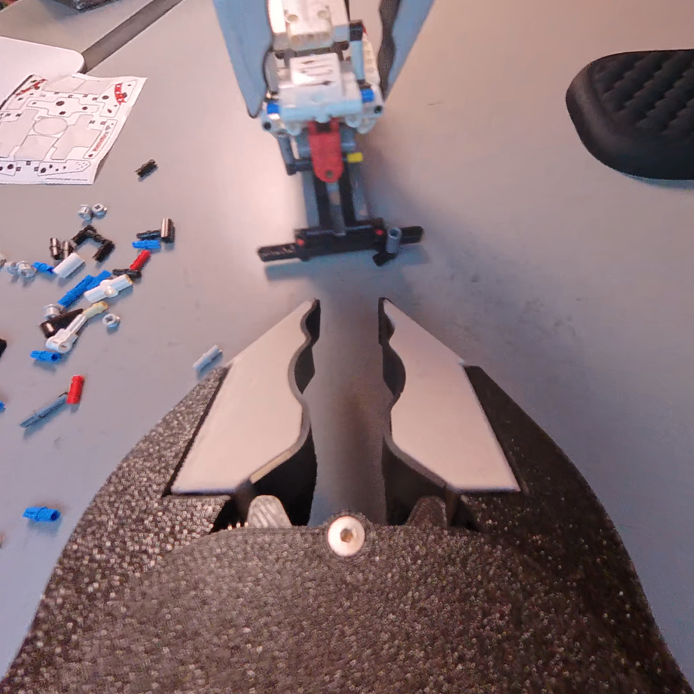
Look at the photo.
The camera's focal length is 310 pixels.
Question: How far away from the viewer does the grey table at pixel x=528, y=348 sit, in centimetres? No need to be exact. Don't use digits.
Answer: Seventeen centimetres.

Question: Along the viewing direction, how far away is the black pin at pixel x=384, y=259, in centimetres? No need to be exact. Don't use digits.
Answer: Nineteen centimetres.

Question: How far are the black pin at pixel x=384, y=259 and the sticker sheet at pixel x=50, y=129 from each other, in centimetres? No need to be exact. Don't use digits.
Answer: Twenty-nine centimetres.

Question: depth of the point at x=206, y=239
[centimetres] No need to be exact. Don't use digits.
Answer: Twenty-one centimetres.

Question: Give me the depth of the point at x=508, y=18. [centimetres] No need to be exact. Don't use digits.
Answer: Thirty centimetres.

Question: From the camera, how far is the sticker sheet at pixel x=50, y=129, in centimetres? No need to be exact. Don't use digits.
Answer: Twenty-five centimetres.

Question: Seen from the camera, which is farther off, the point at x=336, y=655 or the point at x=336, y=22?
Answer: The point at x=336, y=22.

